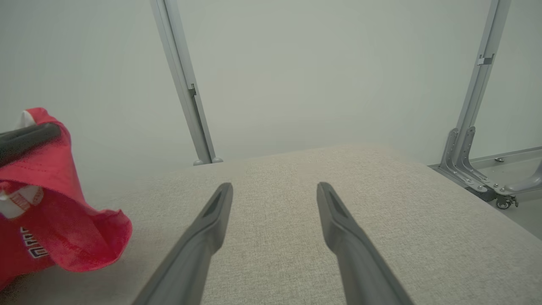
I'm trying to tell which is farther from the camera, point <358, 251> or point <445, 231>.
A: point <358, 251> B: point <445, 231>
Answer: B
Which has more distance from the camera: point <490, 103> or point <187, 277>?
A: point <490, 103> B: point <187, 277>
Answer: A
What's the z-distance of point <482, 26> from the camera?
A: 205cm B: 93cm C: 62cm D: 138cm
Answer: C
